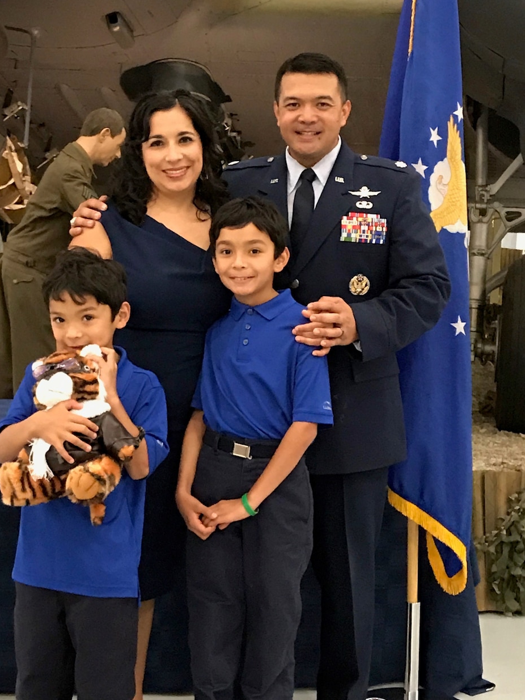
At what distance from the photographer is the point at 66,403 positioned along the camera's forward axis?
6.07 feet

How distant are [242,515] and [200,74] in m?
3.83

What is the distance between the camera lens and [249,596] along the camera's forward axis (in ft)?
6.80

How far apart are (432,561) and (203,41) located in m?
3.48

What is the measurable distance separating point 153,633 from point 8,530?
19.9 inches

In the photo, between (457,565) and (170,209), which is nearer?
(170,209)

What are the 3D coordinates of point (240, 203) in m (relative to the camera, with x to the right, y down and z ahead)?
(-0.05, -0.30, 1.99)

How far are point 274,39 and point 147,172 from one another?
11.2 feet

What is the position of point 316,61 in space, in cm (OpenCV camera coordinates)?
(12, -65, 215)

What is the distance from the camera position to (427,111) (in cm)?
267

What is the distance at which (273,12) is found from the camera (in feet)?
17.0

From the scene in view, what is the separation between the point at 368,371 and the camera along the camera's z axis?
7.27ft

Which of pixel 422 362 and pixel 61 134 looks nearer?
pixel 422 362

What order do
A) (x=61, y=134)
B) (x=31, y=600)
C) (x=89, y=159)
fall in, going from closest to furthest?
(x=31, y=600) → (x=89, y=159) → (x=61, y=134)

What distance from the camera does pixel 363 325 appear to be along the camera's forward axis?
209cm

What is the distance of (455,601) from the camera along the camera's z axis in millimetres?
2745

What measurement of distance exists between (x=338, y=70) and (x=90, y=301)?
0.80m

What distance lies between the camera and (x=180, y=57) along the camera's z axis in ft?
17.3

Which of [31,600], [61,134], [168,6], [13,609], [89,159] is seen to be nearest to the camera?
[31,600]

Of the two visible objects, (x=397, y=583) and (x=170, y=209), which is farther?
(x=397, y=583)

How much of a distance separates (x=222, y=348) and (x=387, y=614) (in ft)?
3.86

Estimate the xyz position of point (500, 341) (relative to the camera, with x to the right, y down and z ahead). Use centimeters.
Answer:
(115, -4, 472)

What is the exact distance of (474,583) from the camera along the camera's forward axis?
2820mm
